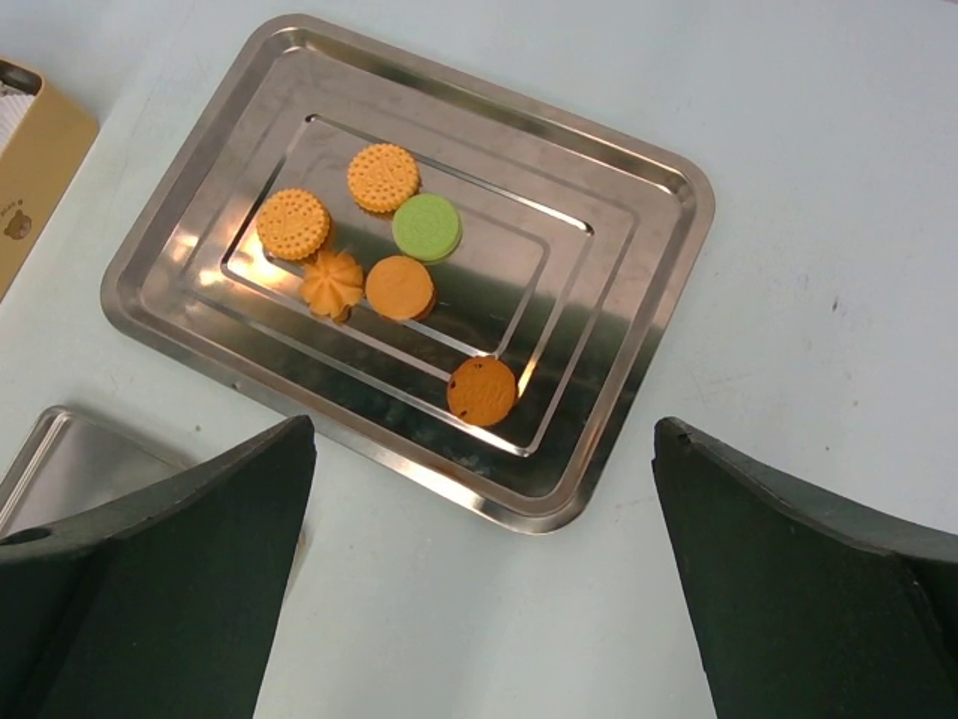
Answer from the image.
**Counting pixel columns from the left edge, does the yellow box at x=48, y=146 come after the middle column?**
No.

**After a horizontal flip of this photo, the orange cookie at x=383, y=173 would be on which side of the gripper: left or right?**
Right.

